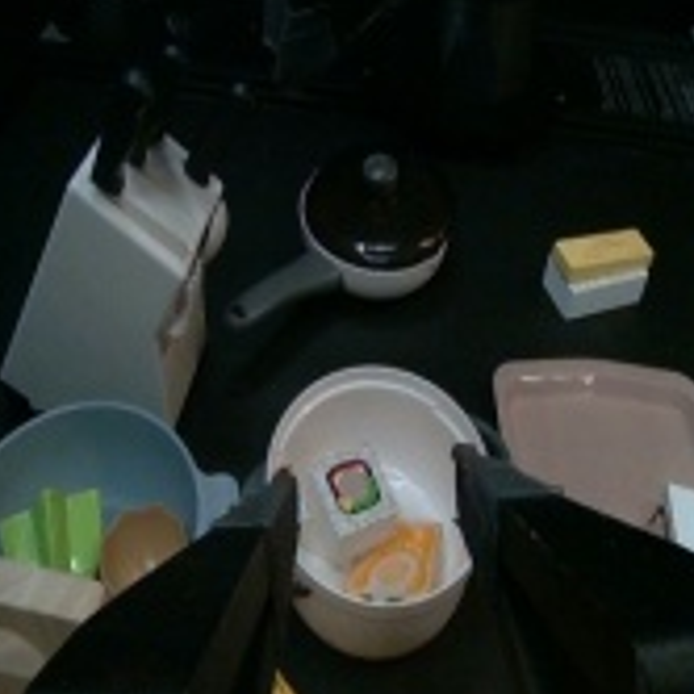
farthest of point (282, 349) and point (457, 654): point (282, 349)
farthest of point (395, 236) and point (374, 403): point (395, 236)
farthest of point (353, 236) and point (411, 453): point (353, 236)
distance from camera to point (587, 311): 51.5 cm
